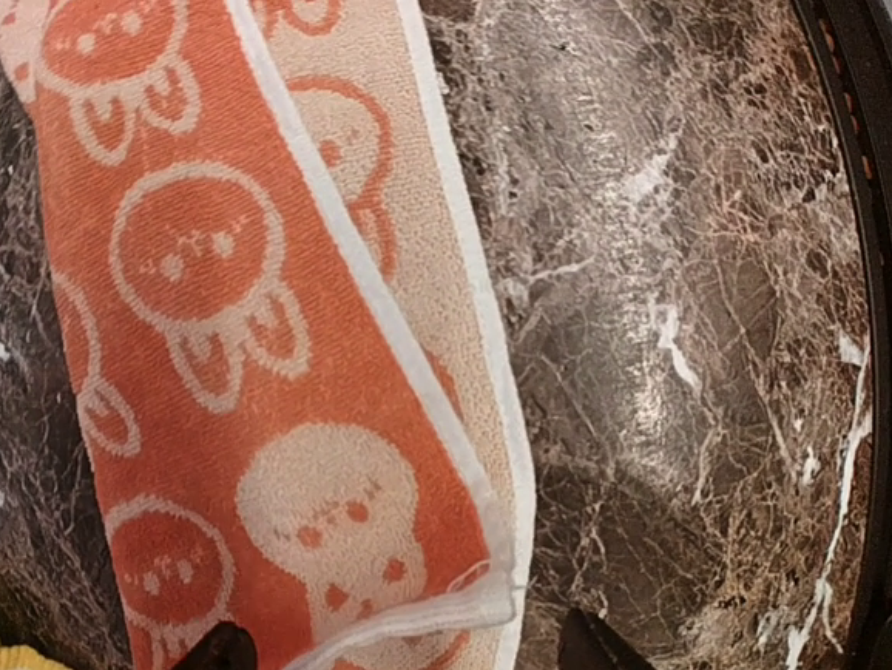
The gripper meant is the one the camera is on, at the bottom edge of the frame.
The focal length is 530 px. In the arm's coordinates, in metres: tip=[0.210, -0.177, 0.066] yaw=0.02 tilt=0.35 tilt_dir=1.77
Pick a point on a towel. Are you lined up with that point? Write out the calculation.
Towel: at (293, 488)
Going straight down, the gripper lands at: (419, 549)
Gap right in the picture ≈ -0.034 m
Gap up in the picture ≈ 0.019 m
Picture right, in the arm's axes = (cos(yaw), sin(yaw)) = (cos(0.02), sin(0.02)) = (1.000, 0.020)
Picture up, in the arm's axes = (-sin(yaw), cos(yaw)) = (-0.020, 1.000)
Move = gap right × picture right + gap up × picture up = -0.034 × (1.000, 0.020) + 0.019 × (-0.020, 1.000) = (-0.034, 0.018) m
Goal = tip + move = (0.210, -0.177) + (-0.034, 0.018) = (0.176, -0.159) m
Length of the move = √((-0.034)² + 0.018²) = 0.038 m
Lined up (within 0.02 m)? 0.038 ≥ 0.02, so no
